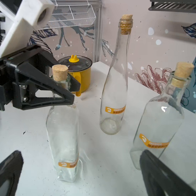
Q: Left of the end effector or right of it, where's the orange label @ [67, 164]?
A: left
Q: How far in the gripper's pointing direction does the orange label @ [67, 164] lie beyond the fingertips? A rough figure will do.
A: about 95 mm
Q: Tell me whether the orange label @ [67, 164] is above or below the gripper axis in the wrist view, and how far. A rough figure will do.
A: 158 mm down
